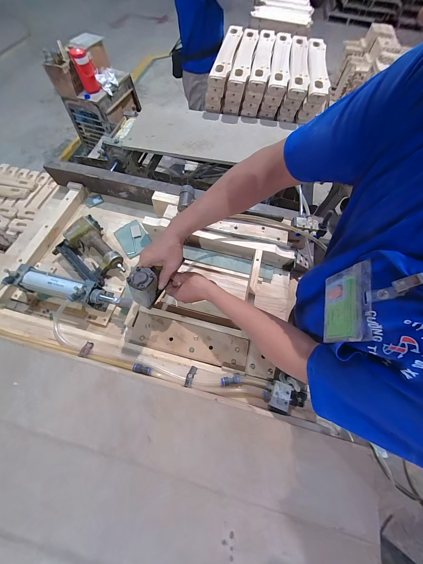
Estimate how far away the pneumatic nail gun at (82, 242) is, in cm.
61.5
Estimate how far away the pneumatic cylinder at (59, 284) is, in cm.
53.9
